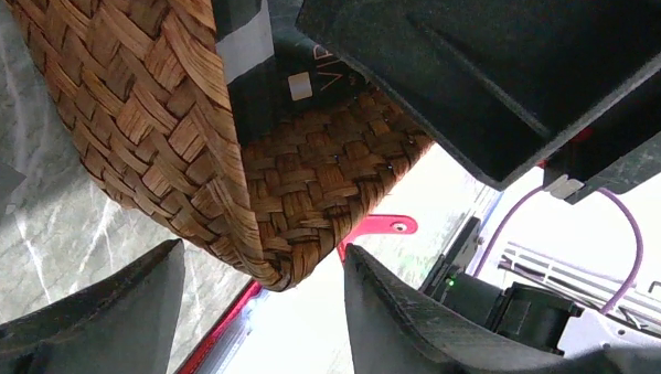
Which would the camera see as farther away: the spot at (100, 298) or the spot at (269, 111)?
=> The spot at (269, 111) is more distant.
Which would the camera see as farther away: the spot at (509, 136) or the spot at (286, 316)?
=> The spot at (286, 316) is more distant.
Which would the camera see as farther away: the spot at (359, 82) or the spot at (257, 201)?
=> The spot at (359, 82) is more distant.
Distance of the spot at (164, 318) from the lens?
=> About 4.7 inches.
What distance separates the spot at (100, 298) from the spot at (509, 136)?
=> 4.6 inches or so.
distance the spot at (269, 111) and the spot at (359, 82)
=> That's roughly 1.7 inches.
